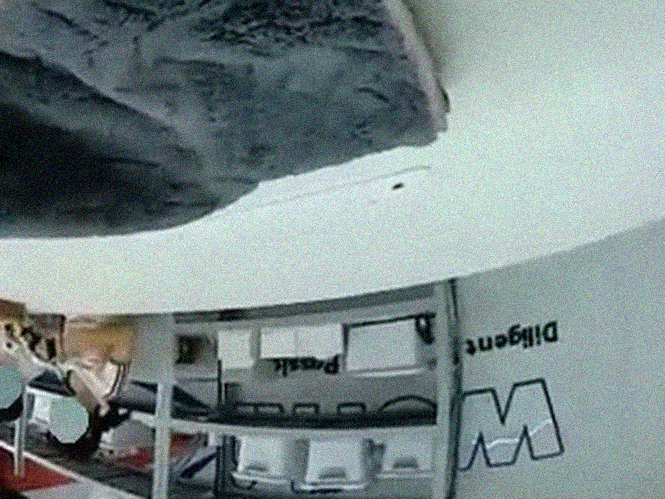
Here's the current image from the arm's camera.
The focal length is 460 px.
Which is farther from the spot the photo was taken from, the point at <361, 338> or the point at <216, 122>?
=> point at <361, 338>
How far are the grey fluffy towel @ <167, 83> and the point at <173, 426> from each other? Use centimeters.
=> 256.4
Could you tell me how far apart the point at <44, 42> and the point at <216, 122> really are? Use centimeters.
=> 8.4
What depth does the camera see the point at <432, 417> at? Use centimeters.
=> 238.8
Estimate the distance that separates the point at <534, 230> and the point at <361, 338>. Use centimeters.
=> 178.0
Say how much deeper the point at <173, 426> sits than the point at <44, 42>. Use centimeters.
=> 222.5
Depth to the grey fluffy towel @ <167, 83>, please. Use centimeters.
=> 16.2
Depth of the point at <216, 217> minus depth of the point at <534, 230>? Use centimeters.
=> -22.2
